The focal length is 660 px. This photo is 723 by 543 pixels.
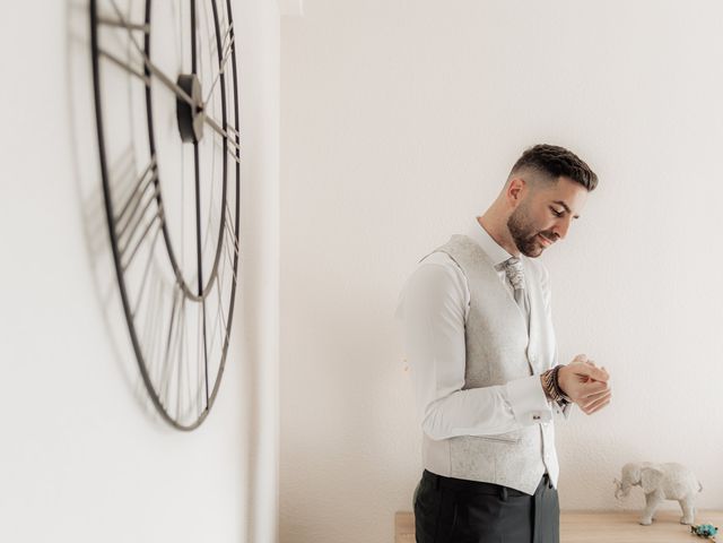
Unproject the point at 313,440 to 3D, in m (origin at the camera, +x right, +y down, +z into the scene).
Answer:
(-0.15, 0.53, 2.07)

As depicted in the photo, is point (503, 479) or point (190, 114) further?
point (503, 479)

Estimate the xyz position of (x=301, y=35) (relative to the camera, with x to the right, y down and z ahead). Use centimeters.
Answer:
(-19, -73, 205)

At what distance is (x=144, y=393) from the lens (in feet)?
2.23

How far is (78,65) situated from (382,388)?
1673mm

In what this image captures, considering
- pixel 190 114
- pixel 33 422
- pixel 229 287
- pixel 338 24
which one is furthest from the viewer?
pixel 338 24

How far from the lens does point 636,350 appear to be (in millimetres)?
2088

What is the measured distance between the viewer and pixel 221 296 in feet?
3.66

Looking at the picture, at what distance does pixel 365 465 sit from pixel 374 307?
19.6 inches

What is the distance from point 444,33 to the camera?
2.06 m

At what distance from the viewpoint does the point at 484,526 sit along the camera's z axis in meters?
1.34

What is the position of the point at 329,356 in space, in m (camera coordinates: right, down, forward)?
(-0.10, 0.27, 2.06)

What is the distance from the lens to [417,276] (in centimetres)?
138

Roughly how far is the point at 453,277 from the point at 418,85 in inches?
36.3

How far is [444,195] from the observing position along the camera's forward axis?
207 centimetres

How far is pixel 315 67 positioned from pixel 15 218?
174 cm

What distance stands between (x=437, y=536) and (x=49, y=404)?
1098 mm

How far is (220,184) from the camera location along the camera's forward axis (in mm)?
1094

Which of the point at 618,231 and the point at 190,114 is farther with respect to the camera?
the point at 618,231

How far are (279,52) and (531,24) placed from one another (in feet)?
2.59

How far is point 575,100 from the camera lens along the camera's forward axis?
208 cm

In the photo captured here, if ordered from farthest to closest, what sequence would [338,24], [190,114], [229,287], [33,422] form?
[338,24]
[229,287]
[190,114]
[33,422]

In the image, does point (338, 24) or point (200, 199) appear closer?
point (200, 199)
